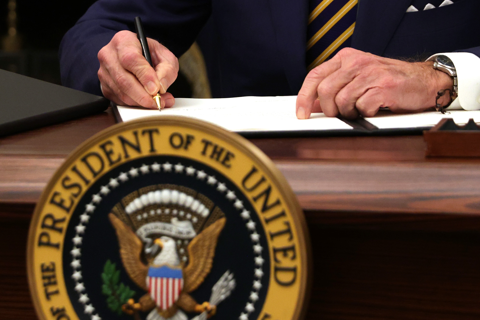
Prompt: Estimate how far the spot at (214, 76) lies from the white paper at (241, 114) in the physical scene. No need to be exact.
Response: approx 695 mm

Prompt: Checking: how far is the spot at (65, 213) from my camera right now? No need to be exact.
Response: 559 mm, roughly.

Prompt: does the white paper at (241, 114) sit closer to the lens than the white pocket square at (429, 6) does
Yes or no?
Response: yes

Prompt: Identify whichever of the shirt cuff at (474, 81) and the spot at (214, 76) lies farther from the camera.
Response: Probably the spot at (214, 76).

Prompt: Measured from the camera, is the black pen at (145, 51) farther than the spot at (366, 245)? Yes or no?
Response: yes

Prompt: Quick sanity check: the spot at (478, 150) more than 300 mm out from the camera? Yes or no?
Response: yes

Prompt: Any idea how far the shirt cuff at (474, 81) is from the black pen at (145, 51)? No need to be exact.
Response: My estimate is 408 mm.

